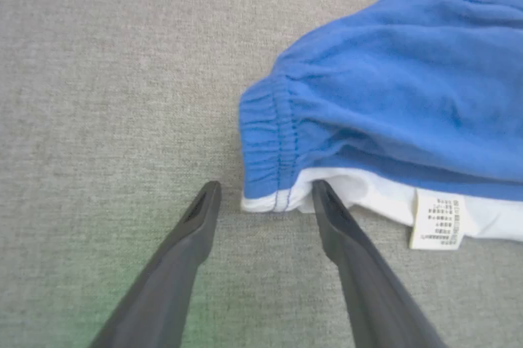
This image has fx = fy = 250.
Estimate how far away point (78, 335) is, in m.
0.08
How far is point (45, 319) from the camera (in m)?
0.08
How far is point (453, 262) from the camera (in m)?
0.11
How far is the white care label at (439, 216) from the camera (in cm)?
11.8
